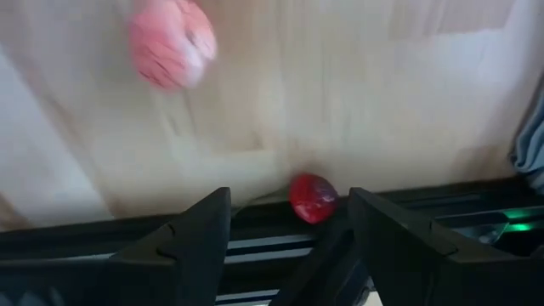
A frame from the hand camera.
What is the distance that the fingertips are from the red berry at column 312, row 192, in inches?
Around 0.9in to the red berry at column 312, row 192.
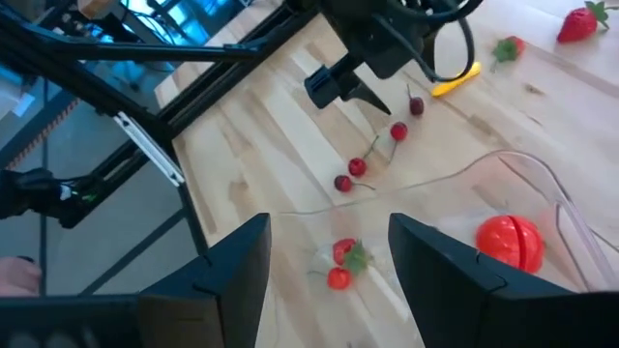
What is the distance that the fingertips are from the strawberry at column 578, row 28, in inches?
Around 16.0in to the strawberry at column 578, row 28.
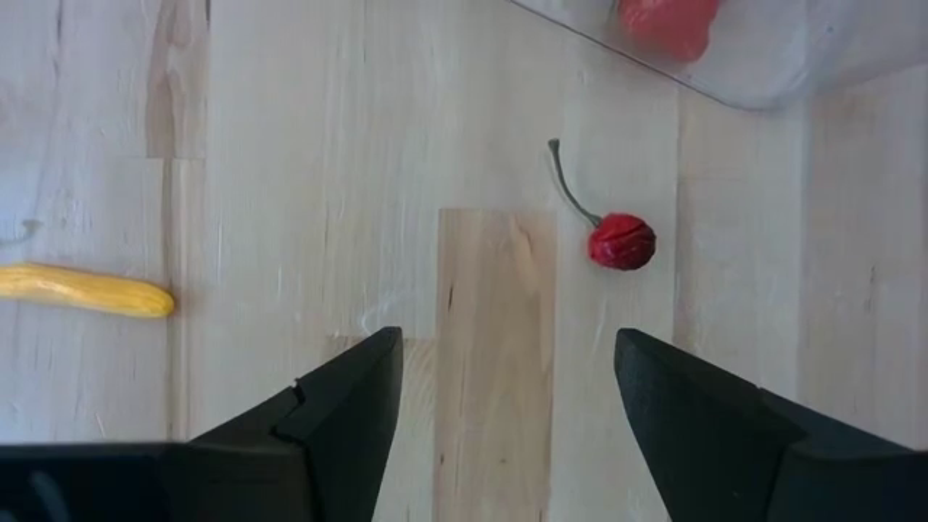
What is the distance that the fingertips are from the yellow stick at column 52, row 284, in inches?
Around 6.6in to the yellow stick at column 52, row 284.
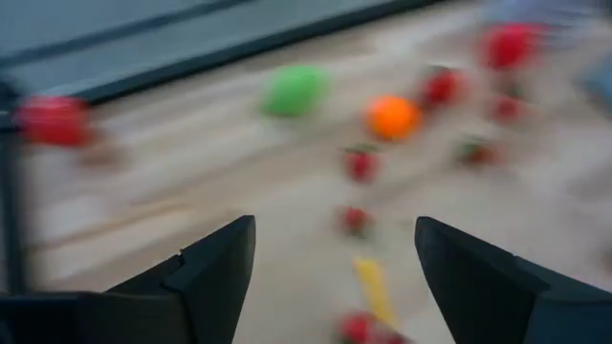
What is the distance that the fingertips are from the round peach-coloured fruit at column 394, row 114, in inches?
Around 10.7in to the round peach-coloured fruit at column 394, row 114.
